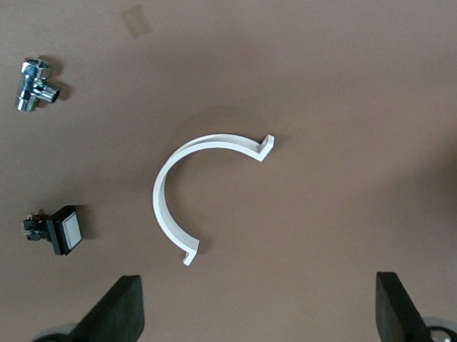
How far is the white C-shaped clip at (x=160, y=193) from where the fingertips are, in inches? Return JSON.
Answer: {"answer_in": 13.1}
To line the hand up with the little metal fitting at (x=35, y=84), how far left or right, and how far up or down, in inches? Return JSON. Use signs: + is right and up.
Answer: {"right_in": -10.1, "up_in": 3.6}
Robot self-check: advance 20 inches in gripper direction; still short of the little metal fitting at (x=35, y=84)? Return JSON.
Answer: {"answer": false}
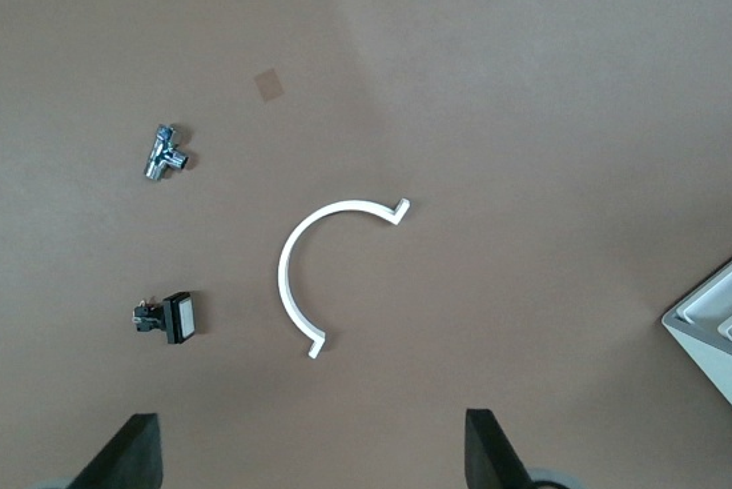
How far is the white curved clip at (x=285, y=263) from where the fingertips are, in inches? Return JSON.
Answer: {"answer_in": 15.5}
